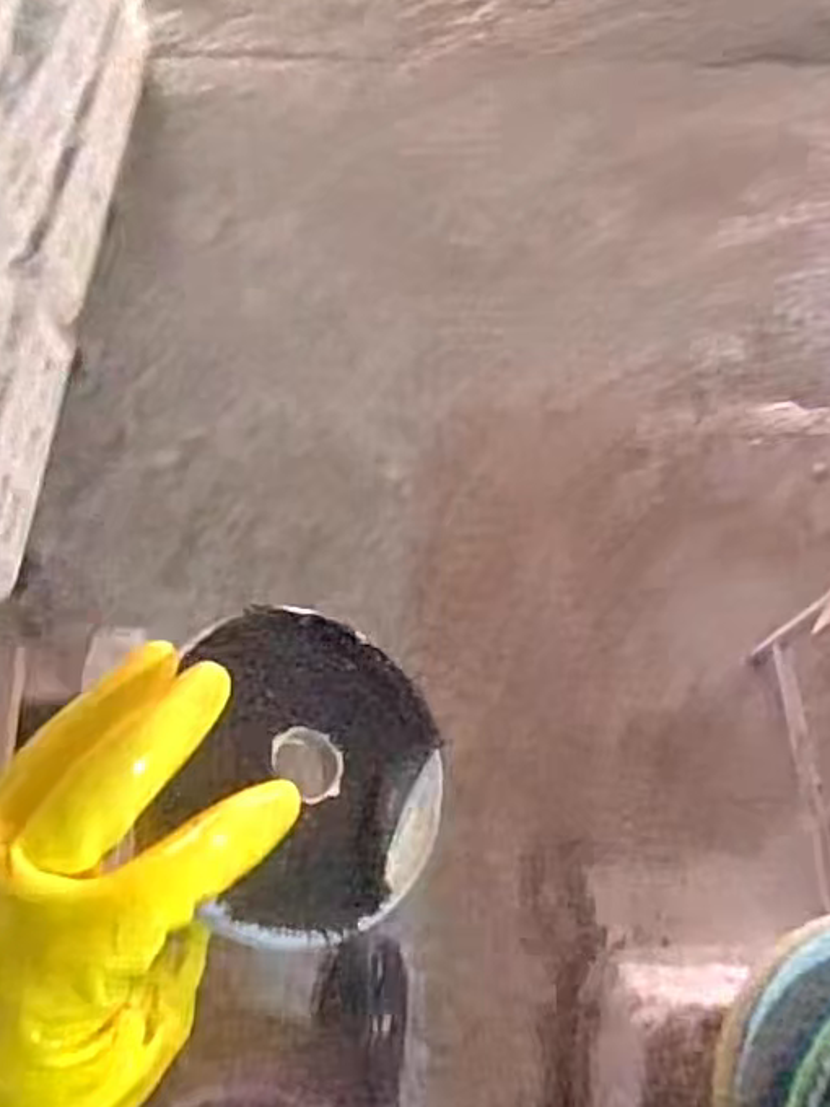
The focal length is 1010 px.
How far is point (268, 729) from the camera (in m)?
0.358
